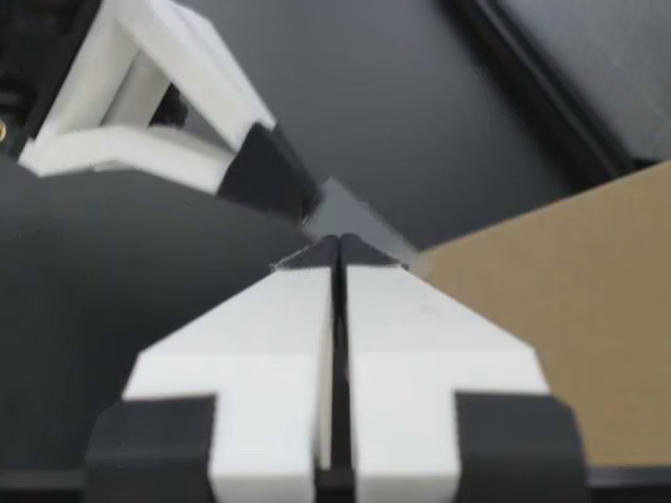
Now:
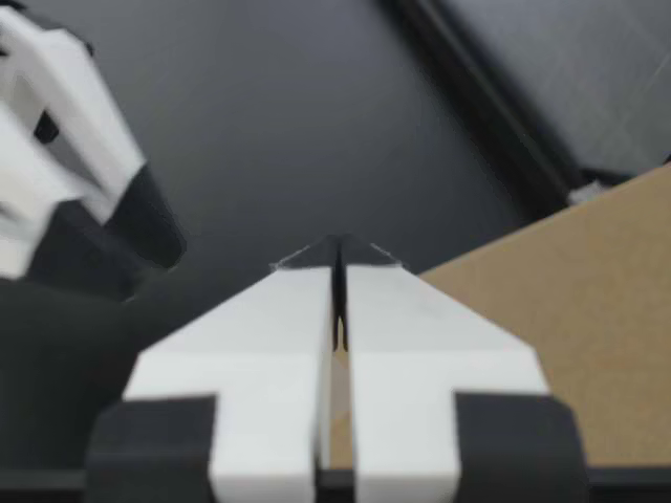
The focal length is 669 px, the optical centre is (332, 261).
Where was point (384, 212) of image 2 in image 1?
[449, 194]
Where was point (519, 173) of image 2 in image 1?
[574, 163]
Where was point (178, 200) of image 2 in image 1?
hidden
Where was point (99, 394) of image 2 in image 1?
hidden
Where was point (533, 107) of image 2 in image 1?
[589, 102]
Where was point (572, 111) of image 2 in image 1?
[626, 107]
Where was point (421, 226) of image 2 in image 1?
[483, 208]
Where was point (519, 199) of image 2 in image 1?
[574, 186]
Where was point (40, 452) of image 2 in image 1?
hidden
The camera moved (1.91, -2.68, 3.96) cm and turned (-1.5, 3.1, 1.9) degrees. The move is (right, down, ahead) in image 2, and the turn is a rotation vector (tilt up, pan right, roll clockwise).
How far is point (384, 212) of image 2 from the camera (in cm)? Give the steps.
Same point in image 1: (449, 194)
Lens distortion: small
Without the rotation = (449, 194) rotated by (1.5, -3.1, -1.9) degrees = (410, 174)
Shift in y = 174 − 212 = -38 px
Pixels from centre = 174 − 261 = -87 px
Depth = (focal length × move down − pixels from centre × move ahead) / shift = (669 × (-2.68) − (-87) × 3.96) / (-38) = (-1792.92 − (-344.52)) / (-38) = -1448.4 / (-38) = 38.1 cm
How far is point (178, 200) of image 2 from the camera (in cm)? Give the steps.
Same point in image 1: hidden, so can't triangulate
Estimated depth ≈ 36.8 cm
